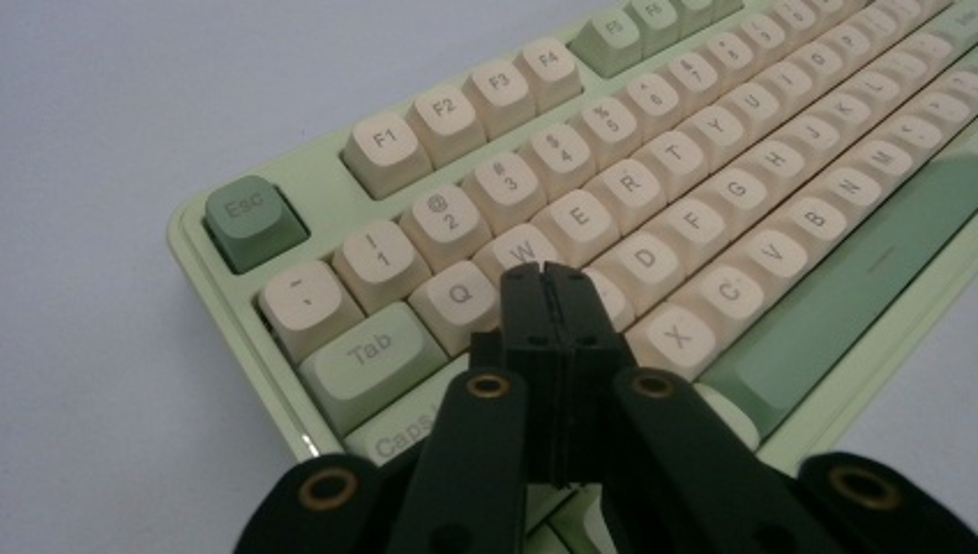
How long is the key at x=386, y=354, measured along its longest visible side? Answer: 26 millimeters.
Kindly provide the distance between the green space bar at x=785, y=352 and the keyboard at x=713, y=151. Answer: 62 millimeters.
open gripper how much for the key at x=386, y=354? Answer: 17 millimeters.
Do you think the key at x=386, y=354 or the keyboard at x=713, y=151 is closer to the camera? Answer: The key.
